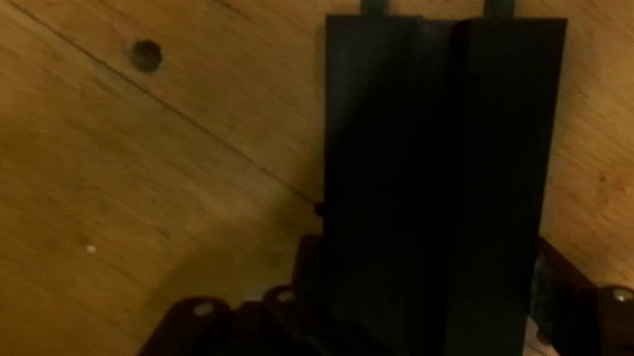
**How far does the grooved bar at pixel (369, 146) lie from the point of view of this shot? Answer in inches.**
Around 5.6 inches

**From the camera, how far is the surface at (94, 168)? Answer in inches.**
Around 6.2 inches

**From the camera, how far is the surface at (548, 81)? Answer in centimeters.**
Around 13.6 centimeters

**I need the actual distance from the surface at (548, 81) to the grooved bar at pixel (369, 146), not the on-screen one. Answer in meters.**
Around 0.052 meters

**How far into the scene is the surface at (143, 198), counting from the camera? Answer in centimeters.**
Around 15.8 centimeters

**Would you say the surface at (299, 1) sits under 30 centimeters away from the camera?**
Yes

